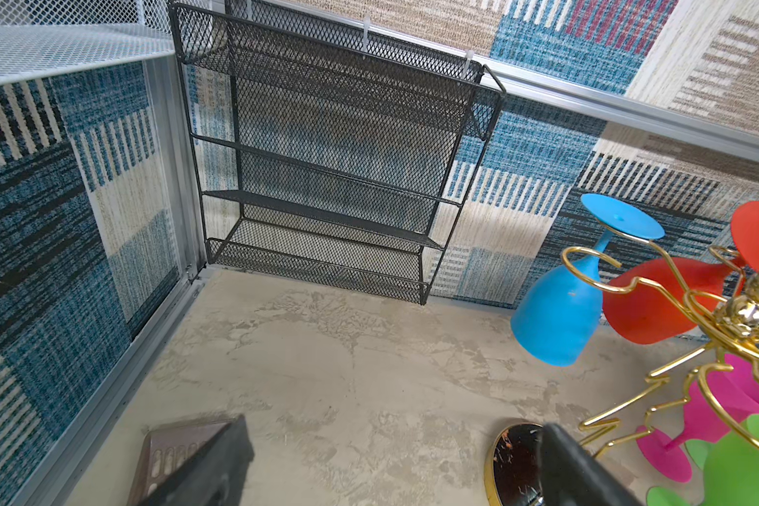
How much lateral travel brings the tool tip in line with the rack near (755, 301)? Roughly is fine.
The side-to-side move that centers the gripper on the rack near (755, 301) is 10 inches to the right.
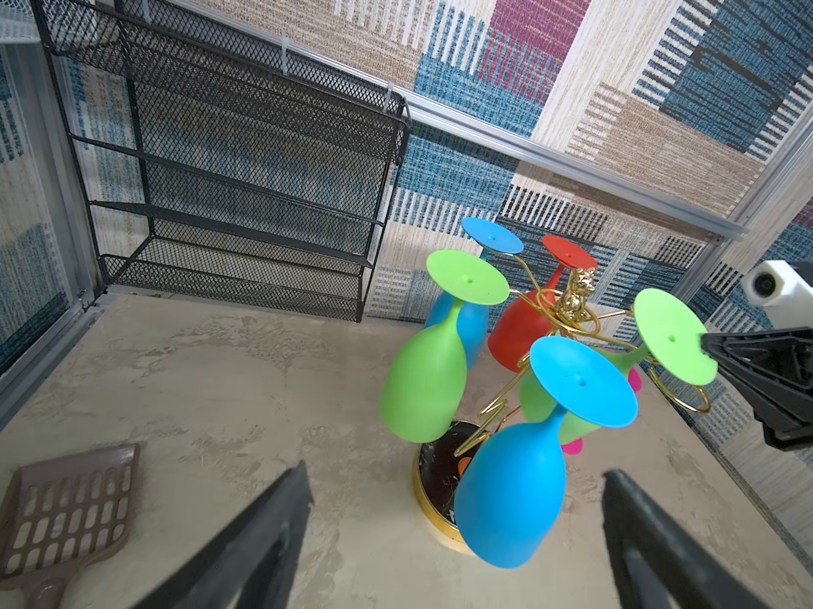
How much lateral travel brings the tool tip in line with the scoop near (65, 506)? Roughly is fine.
The side-to-side move that centers the gripper on the scoop near (65, 506) is 14 inches to the left.
